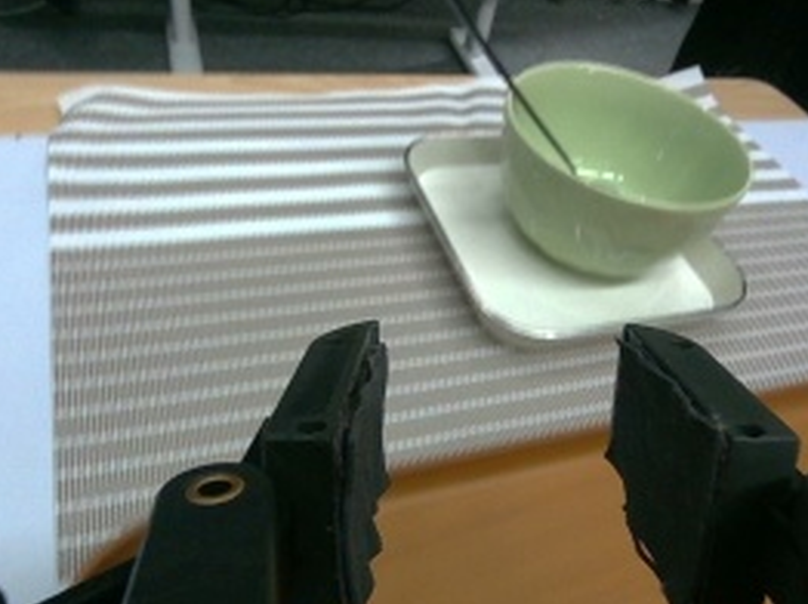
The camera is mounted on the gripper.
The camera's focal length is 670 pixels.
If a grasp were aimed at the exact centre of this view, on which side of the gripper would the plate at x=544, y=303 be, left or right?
right
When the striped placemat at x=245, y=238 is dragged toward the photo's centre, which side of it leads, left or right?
right
